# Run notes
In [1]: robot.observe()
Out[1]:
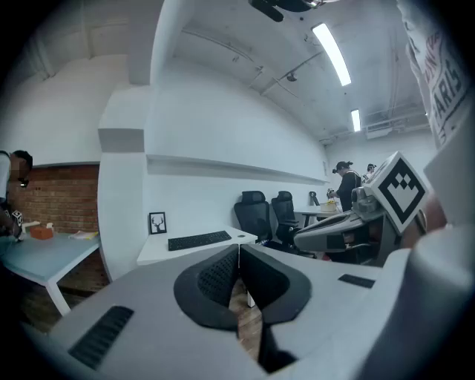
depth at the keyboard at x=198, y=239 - 0.71 metres.
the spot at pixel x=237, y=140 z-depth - 1.37 metres.
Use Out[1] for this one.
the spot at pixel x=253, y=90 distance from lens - 1.77 metres.
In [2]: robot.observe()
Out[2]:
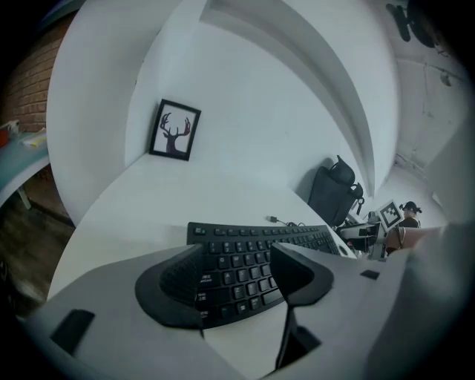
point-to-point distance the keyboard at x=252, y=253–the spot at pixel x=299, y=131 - 0.64 metres.
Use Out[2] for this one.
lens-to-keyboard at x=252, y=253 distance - 0.15 metres.
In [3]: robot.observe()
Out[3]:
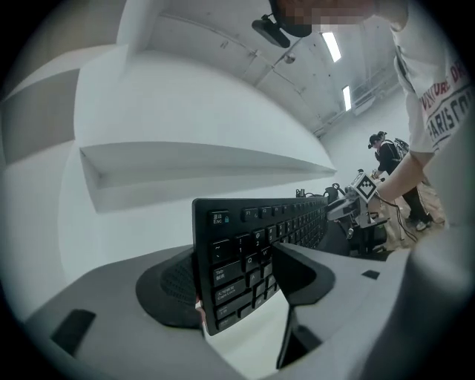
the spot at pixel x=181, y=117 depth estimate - 0.37 metres.
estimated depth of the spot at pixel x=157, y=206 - 0.36 metres.
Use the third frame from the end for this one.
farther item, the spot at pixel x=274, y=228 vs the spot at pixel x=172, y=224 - The spot at pixel x=274, y=228.
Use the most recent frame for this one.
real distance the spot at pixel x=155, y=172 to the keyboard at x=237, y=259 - 0.47 metres.
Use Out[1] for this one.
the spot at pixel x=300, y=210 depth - 2.05 metres.
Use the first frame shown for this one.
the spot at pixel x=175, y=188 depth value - 1.06 metres.
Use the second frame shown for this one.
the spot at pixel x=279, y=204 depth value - 0.43 metres.
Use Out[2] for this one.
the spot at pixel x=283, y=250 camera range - 0.07 metres.
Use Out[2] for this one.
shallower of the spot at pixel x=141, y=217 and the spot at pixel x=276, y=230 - The spot at pixel x=141, y=217.
